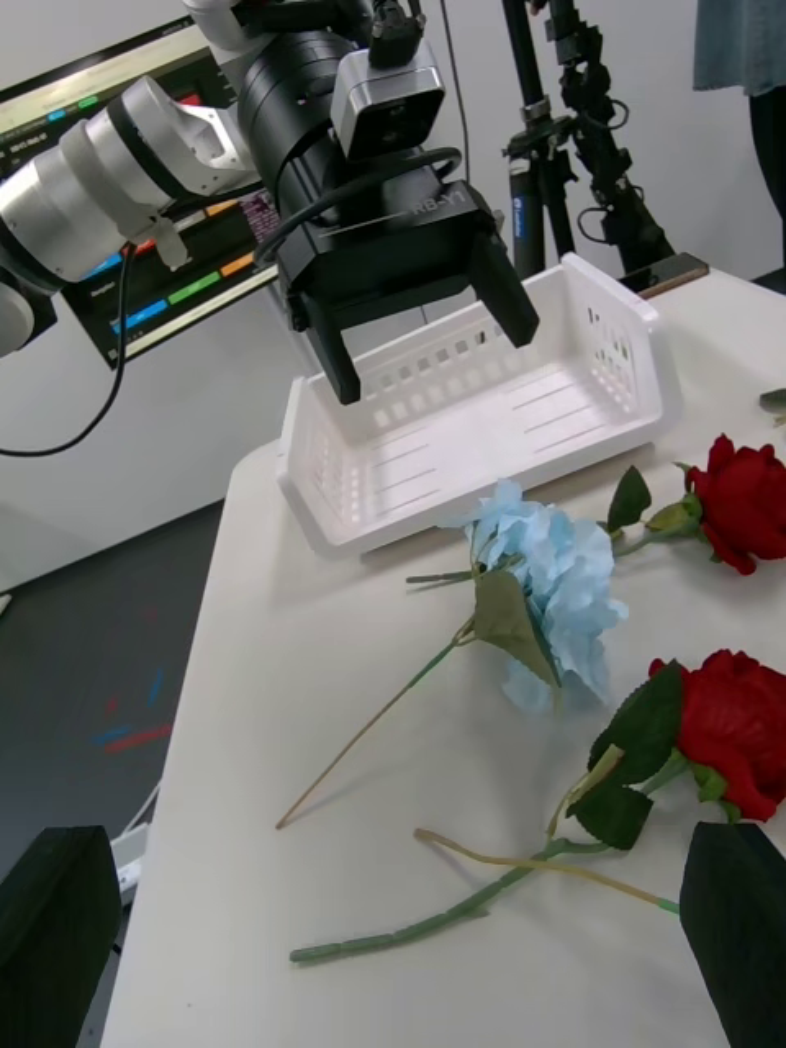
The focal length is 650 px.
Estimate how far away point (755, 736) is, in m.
0.302
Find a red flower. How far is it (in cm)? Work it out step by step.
Pixel: (737, 718)
Opposite edges: (731, 654), (731, 801)
Size in the image = 801 − 654 = 147 px
True size ≈ 7.3 cm
Distance from the camera = focal length × true size ÷ size in the image = 650 × 7.3 ÷ 147 = 32.3 cm
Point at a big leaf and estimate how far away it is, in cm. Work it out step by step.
Pixel: (647, 726)
Opposite edges: (614, 774), (682, 679)
Size in the image = √((682 − 614)² + (774 − 679)²) = 117 px
True size ≈ 5.9 cm
Distance from the camera = focal length × true size ÷ size in the image = 650 × 5.9 ÷ 117 = 32.8 cm
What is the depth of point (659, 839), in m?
0.334
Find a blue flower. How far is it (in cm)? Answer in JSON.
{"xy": [565, 577], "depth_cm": 35.4}
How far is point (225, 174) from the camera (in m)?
0.412
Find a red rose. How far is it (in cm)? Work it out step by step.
Pixel: (744, 503)
Opposite edges: (736, 451), (736, 567)
Size in the image = 567 − 451 = 116 px
True size ≈ 7.8 cm
Distance from the camera = focal length × true size ÷ size in the image = 650 × 7.8 ÷ 116 = 43.7 cm
